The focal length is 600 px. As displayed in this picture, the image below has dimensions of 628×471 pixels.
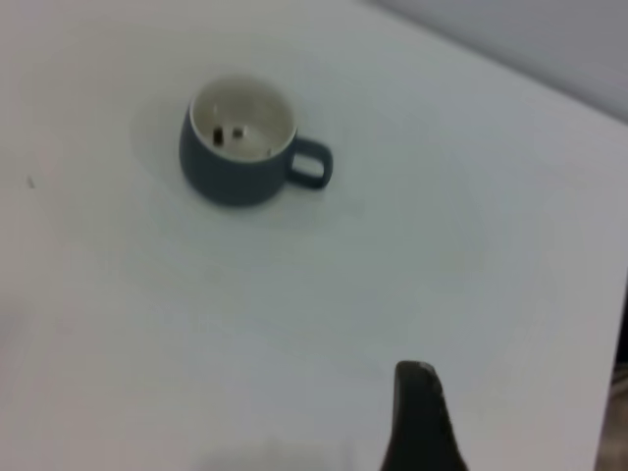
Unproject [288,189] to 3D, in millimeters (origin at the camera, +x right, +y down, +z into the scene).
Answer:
(-17, -45, 530)

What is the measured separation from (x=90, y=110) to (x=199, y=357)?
23.6 centimetres

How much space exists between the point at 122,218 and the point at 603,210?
1.491 ft

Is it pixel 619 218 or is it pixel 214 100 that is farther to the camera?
pixel 619 218

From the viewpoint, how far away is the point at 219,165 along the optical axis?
1.469 ft

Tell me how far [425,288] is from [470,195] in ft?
0.36

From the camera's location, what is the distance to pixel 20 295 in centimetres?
45.0

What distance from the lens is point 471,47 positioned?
66.0cm

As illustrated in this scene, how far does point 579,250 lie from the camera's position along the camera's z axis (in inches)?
22.39

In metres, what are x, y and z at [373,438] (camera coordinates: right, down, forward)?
(0.050, 0.153, 0.465)

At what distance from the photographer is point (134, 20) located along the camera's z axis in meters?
0.56

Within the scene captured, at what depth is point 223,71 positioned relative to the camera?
563 millimetres

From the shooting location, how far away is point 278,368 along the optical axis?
1.539 feet

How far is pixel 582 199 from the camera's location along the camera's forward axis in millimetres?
592

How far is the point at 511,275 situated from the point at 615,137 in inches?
8.49

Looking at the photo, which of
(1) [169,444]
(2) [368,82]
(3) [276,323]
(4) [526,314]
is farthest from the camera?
(2) [368,82]

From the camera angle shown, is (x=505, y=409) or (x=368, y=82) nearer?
(x=505, y=409)

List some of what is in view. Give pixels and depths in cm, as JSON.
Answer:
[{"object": "cup", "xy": [240, 142], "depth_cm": 51.0}]
